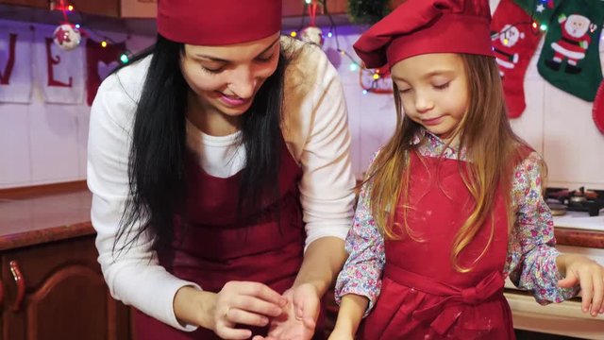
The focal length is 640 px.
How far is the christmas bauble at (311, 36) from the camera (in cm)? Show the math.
Edges: (300, 36), (322, 36)
Physical span ~ 6.7 cm
Span in pixels = 322 - 300 = 22 px
Distance = focal length * physical span / span in pixels = 640 * 6.7 / 22 = 194.9 cm
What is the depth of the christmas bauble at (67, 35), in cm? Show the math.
Edges: (53, 37), (81, 37)
Physical span ~ 8.6 cm
Span in pixels = 81 - 53 = 28 px
Distance = focal length * physical span / span in pixels = 640 * 8.6 / 28 = 196.6 cm
